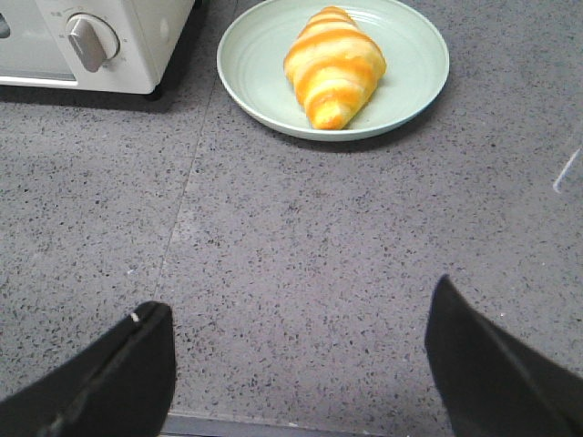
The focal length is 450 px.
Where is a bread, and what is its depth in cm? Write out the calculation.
Pixel: (334, 66)
Opposite edges: (298, 101), (365, 34)
Span in the image = √((365 - 298)² + (101 - 34)²) = 95 px
Real span ≈ 7.4 cm
Depth = focal length × real span / span in the image = 450 × 7.4 / 95 = 35.1 cm
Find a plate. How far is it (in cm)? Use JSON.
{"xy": [256, 43], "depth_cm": 42.0}
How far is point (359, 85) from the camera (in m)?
0.350
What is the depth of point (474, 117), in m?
0.375
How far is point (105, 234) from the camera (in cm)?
31.9
